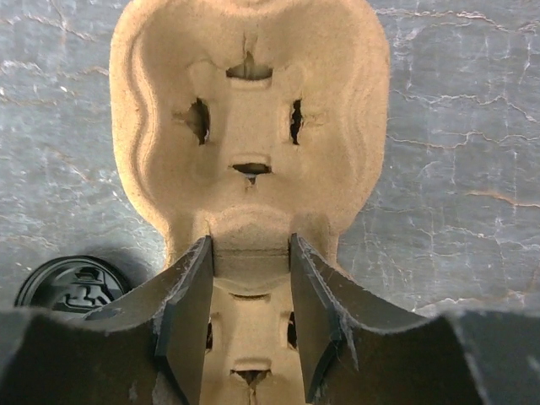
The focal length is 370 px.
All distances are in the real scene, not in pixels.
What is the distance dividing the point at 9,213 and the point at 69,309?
4.12 inches

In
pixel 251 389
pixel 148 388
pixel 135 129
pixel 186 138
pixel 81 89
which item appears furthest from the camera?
pixel 81 89

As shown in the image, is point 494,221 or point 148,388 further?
point 494,221

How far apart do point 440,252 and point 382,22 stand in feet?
0.561

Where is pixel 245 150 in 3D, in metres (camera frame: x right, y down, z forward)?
(-0.012, -0.026, 0.181)

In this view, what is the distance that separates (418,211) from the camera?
10.37 inches

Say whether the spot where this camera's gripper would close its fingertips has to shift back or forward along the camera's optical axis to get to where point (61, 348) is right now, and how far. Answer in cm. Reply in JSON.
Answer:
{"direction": "back", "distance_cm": 11.2}

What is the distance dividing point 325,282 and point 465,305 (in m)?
0.210

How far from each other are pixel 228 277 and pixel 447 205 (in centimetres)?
18.0

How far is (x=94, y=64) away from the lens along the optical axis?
0.962 ft

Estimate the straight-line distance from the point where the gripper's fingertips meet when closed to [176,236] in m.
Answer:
0.032

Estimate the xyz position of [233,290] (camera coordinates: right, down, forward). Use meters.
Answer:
(-0.017, 0.039, 0.163)

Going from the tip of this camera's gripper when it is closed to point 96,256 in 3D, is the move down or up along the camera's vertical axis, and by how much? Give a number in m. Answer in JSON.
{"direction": "down", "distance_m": 0.027}

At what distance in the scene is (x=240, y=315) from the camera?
0.184 metres

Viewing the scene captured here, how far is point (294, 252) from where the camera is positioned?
0.127 metres

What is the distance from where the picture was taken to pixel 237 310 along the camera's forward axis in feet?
0.602

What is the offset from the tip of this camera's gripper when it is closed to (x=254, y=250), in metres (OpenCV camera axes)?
(0.001, 0.003, 0.003)

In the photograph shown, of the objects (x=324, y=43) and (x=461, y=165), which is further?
(x=461, y=165)

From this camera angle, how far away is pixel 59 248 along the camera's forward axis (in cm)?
29.6

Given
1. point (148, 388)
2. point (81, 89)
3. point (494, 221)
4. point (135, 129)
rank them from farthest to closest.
point (81, 89) → point (494, 221) → point (135, 129) → point (148, 388)

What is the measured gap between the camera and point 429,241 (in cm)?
26.2

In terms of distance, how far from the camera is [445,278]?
261 mm

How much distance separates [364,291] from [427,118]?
8.28 inches

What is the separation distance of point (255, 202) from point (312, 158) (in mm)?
36

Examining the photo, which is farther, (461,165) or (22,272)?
(22,272)

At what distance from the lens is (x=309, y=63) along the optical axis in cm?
16.5

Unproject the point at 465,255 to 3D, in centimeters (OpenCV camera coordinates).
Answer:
(13.7, 3.7, 26.0)
